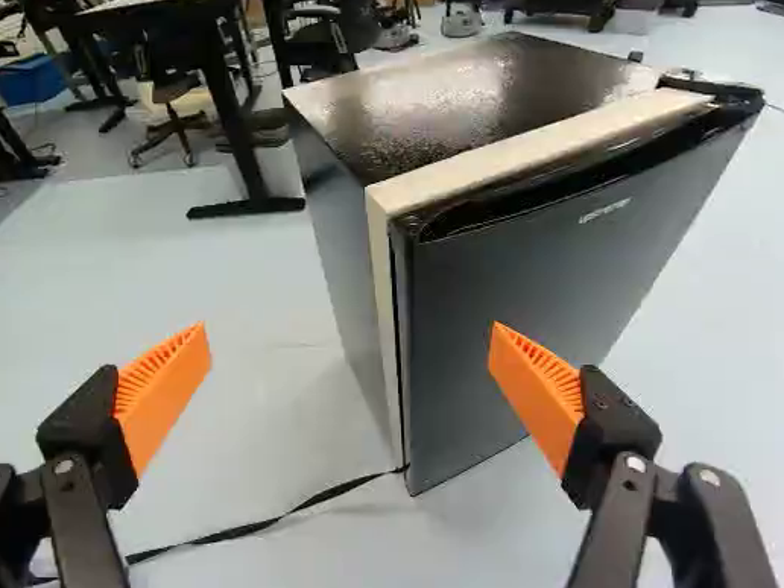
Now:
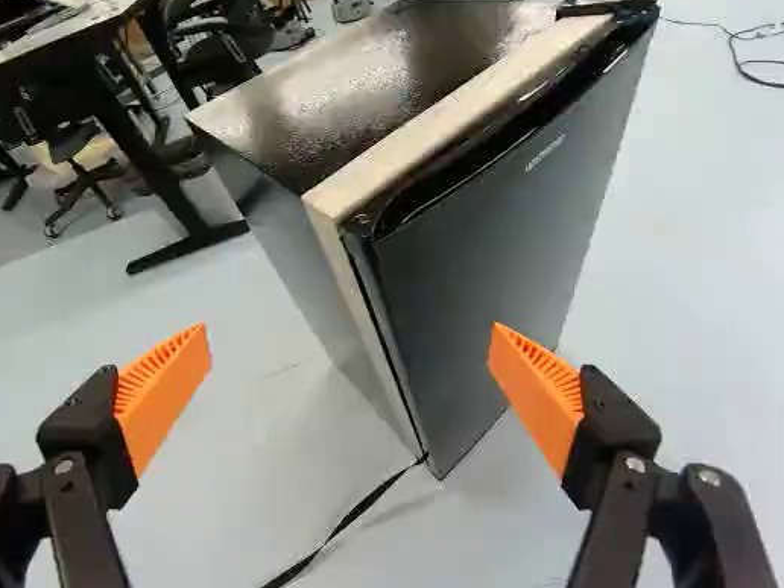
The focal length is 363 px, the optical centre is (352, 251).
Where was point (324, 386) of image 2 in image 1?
[329, 374]
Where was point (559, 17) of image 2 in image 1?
[661, 86]
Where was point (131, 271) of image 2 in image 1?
[191, 216]
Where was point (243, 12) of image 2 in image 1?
[357, 7]
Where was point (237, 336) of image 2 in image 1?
[265, 302]
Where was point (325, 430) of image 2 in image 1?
[319, 414]
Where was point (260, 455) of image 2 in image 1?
[254, 415]
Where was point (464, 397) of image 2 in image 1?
[459, 423]
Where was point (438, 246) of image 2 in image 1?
[475, 268]
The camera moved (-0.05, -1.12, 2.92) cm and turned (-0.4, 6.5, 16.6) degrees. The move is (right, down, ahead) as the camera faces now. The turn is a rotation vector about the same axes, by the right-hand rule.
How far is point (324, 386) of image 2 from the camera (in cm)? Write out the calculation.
Same point in image 1: (329, 374)
Lens distortion: small
Without the rotation = (329, 374) rotated by (0.4, -6.5, -16.6) degrees = (324, 380)
Disparity in y = 380 - 386 = -6 px, too small to triangulate
Estimated depth ≈ 99.8 cm
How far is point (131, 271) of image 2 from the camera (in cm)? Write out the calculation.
Same point in image 1: (191, 216)
Lens distortion: small
Without the rotation = (191, 216) rotated by (0.4, -6.5, -16.6) degrees = (135, 268)
Disparity in x = 135 - 131 = 4 px, too small to triangulate
Estimated depth ≈ 154.3 cm
